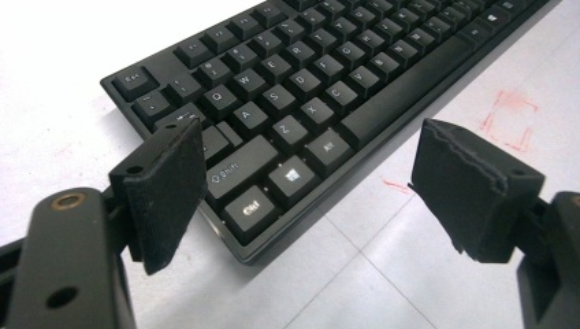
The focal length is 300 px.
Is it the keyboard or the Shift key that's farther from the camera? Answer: the keyboard
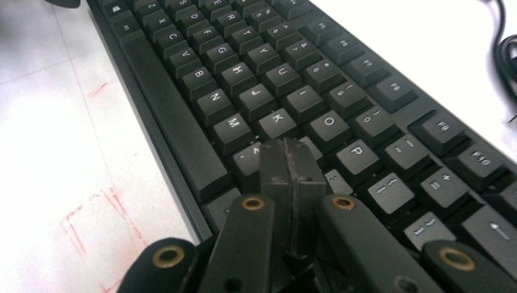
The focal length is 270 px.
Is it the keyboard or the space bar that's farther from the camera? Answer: the keyboard
